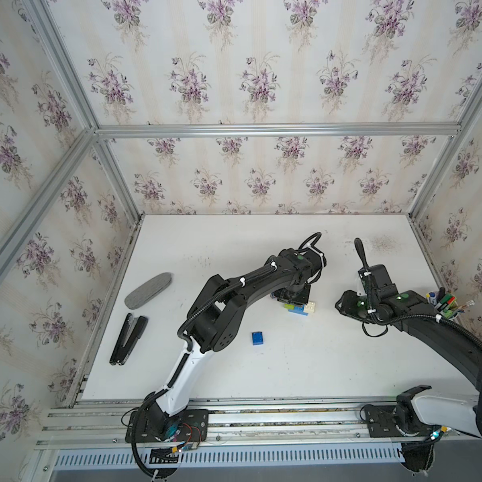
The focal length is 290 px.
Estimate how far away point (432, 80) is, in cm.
87.7
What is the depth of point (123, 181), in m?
1.103
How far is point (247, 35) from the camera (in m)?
0.796
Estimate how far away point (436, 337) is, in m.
0.531
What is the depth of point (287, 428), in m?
0.740
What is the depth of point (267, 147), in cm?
104.1
